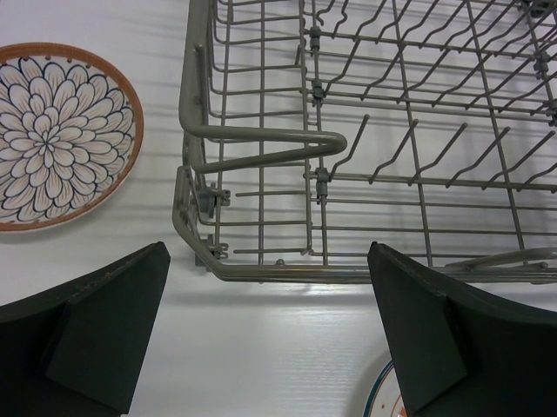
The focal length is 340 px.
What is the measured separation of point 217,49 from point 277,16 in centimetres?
9.6

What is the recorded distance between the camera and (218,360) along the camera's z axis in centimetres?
31.2

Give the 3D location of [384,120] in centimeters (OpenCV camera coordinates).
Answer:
(12.6, -10.9, 41.6)

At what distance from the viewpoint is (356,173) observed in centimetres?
38.7

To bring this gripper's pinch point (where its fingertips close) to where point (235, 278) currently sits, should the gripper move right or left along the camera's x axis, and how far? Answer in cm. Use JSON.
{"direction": "left", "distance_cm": 2.1}

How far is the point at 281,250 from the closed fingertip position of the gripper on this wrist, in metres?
0.197

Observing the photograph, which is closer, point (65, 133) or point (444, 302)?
point (444, 302)

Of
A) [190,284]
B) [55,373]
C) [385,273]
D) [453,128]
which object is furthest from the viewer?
[453,128]

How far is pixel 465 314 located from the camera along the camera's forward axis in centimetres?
7.2

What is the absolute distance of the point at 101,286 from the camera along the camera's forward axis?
94 mm

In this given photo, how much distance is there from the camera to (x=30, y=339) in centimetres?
6.8

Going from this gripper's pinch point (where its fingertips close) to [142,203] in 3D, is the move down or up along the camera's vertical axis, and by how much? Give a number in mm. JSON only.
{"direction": "up", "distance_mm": 24}

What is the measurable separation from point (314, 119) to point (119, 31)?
261 millimetres

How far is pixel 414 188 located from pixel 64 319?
14.82 inches

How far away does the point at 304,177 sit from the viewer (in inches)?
14.24

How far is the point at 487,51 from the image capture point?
0.452 m

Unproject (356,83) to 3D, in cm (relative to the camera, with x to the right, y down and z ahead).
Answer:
(9.3, -15.5, 42.0)

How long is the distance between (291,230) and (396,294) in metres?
0.243

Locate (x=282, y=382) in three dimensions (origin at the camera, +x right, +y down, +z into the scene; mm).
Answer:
(1, 161, 313)

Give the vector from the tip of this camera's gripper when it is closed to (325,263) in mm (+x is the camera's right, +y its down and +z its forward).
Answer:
(48, 34, 178)

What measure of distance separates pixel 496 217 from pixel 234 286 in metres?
0.310

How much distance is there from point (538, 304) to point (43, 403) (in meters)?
0.455

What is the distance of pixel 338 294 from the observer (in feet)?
1.137

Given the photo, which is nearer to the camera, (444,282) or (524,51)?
(444,282)

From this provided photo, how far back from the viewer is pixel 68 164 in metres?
0.349

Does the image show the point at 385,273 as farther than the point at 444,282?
Yes

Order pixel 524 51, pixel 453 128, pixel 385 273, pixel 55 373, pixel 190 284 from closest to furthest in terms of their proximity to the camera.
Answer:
pixel 55 373
pixel 385 273
pixel 190 284
pixel 453 128
pixel 524 51
